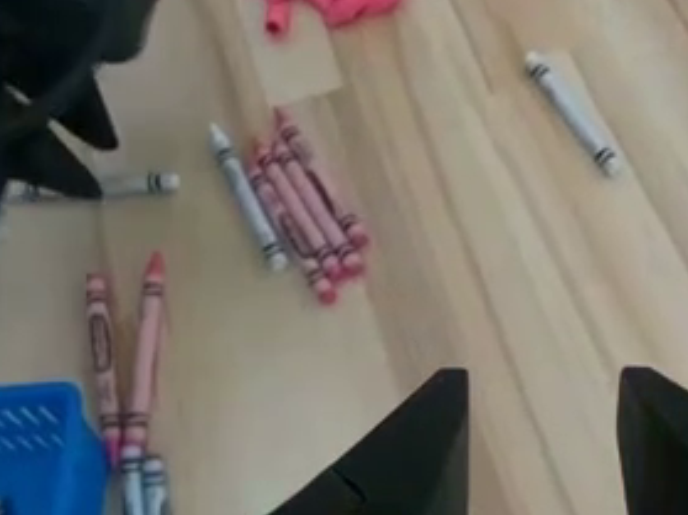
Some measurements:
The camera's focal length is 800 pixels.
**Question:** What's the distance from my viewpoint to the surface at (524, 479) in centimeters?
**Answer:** Maybe 32.8 cm.

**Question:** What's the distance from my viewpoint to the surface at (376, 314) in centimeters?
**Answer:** Maybe 37.2 cm.

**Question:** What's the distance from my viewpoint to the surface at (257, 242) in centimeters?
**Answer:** Maybe 39.7 cm.

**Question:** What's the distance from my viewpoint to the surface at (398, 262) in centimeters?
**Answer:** Maybe 38.2 cm.

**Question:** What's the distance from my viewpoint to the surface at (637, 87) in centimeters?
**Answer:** Maybe 40.4 cm.

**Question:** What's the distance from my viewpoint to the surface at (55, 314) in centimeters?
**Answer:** Maybe 39.8 cm.

